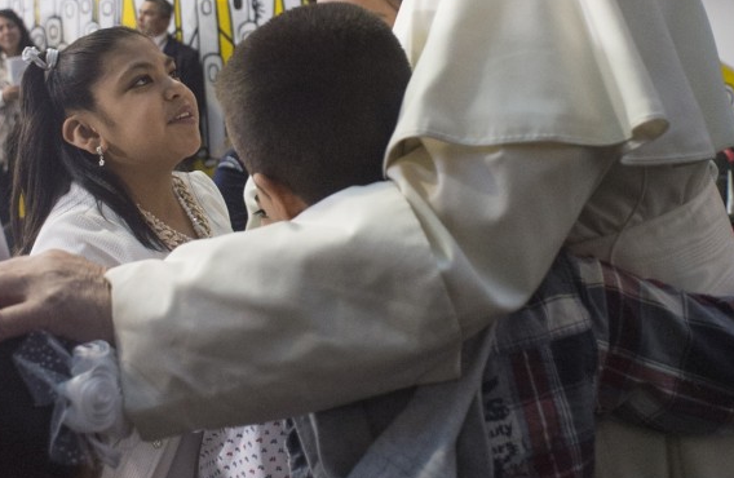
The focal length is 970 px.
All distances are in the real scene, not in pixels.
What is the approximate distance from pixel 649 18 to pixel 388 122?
37 cm

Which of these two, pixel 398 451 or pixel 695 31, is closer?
pixel 398 451

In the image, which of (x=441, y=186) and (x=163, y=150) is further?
(x=163, y=150)

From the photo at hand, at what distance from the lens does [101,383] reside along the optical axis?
3.21 feet

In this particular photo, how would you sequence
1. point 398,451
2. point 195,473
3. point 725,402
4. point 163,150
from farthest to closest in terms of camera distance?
point 163,150
point 195,473
point 725,402
point 398,451

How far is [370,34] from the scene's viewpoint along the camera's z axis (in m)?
1.11

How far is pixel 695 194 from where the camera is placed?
1310 mm

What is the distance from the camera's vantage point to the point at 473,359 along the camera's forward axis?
1.07m

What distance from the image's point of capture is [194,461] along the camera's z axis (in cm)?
169

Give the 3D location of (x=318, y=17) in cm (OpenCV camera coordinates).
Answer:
(-6, -26, 113)

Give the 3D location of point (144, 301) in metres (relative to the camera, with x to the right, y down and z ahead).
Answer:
(-0.24, 0.07, 1.03)

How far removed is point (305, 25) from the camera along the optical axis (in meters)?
1.12

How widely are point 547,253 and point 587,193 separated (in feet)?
0.31

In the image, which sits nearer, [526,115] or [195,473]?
[526,115]

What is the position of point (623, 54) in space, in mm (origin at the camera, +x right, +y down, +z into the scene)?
(281, -202, 1075)

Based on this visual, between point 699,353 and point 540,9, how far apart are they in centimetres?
45

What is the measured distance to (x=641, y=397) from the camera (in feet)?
3.90

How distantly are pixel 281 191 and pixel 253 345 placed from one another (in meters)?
0.21

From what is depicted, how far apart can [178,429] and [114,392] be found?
0.30 ft

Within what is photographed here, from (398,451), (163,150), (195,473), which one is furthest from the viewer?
(163,150)

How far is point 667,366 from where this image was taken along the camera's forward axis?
1171 millimetres

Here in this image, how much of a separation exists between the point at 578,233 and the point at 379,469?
1.33 feet

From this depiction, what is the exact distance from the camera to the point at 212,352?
101cm
